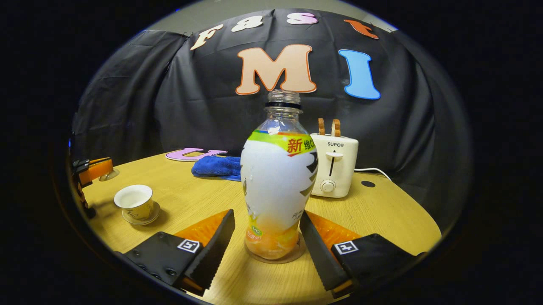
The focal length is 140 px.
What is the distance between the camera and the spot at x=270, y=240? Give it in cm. 11.0
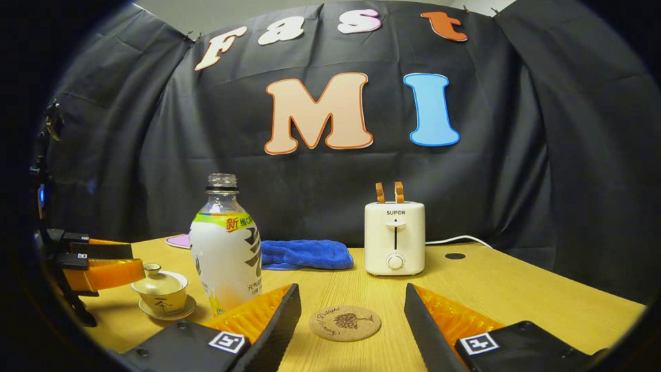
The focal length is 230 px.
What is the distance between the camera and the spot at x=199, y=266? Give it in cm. 14.2
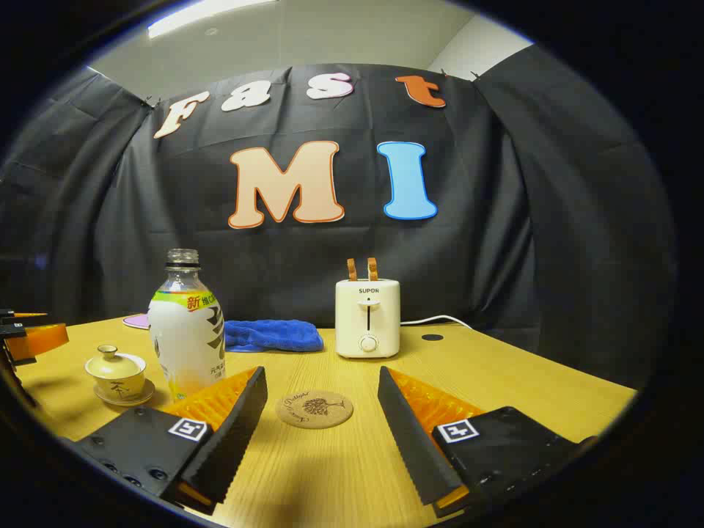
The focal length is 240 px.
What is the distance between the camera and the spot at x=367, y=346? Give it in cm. 40.2
